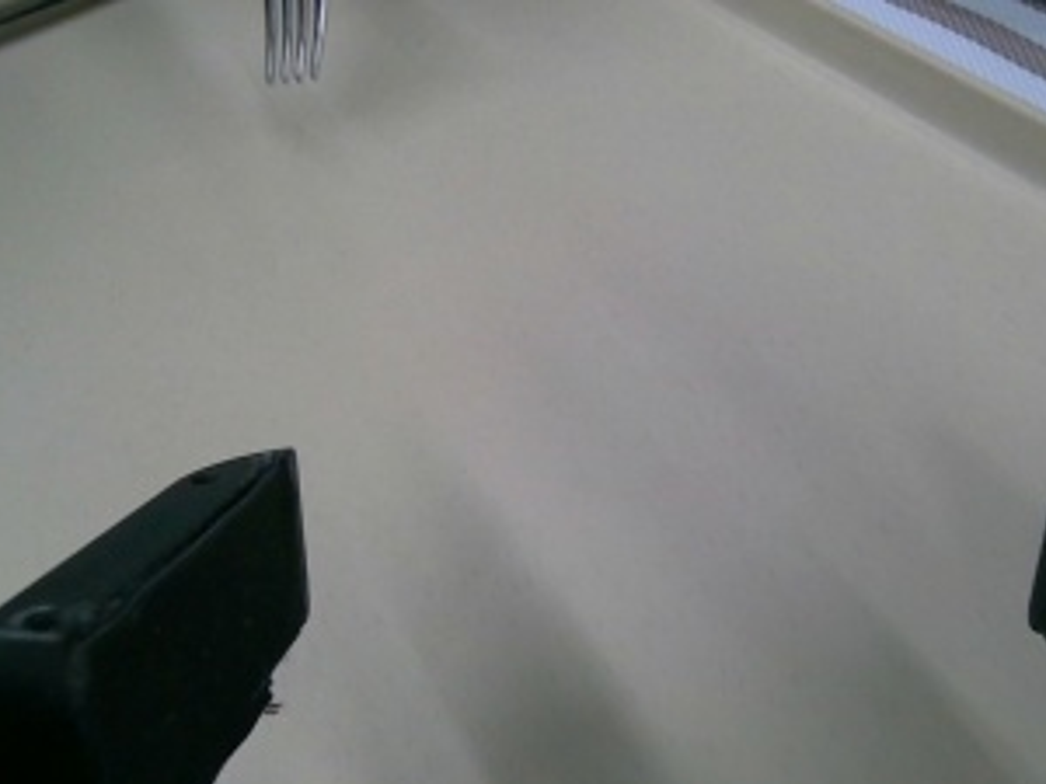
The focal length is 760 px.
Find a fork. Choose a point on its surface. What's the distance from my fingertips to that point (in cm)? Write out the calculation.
Where the fingertips would meet: pixel (651, 462), depth ≈ 11.2 cm
Fork: pixel (287, 43), depth ≈ 22.0 cm
Ahead = object depth - fingertip depth = 22.0 - 11.2 = 10.8 cm
Right of the fingertips ≈ -9.8 cm
Down from the fingertips ≈ -11.6 cm
Distance = √(ahead² + right² + down²) = √(10.8² + (-9.8)² + (-11.6)²) = 18.6 cm
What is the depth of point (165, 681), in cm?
6.0
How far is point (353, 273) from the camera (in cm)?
17.3
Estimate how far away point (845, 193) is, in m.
0.168
